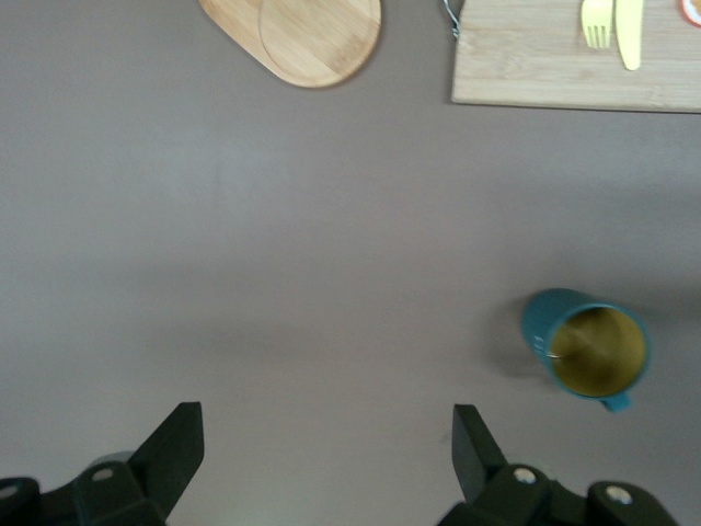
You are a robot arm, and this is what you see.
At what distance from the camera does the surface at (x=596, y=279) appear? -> about 433 mm
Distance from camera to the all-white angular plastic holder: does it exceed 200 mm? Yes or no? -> I'd need a view that shows the all-white angular plastic holder, and this one doesn't.
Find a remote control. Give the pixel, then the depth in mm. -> This photo doesn't show any remote control.
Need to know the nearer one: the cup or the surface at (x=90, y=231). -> the cup
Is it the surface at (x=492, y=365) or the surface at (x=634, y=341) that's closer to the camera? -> the surface at (x=634, y=341)
